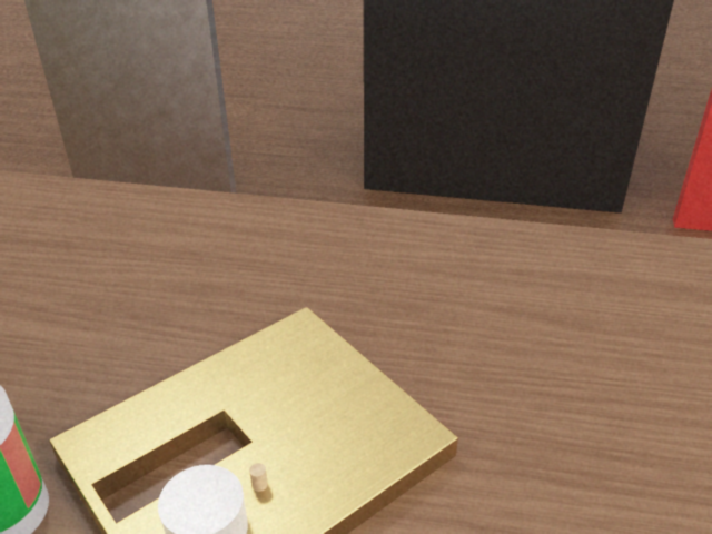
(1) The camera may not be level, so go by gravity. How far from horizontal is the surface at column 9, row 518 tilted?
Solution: about 90 deg
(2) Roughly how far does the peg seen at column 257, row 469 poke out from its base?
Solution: about 1.4 cm
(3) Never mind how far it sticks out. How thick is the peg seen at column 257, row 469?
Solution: about 0.9 cm
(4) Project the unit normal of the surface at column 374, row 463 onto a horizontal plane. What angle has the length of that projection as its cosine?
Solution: about 90 deg
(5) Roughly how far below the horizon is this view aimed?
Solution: about 38 deg
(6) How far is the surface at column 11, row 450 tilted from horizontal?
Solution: about 90 deg
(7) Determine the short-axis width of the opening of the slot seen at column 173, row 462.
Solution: about 3.3 cm
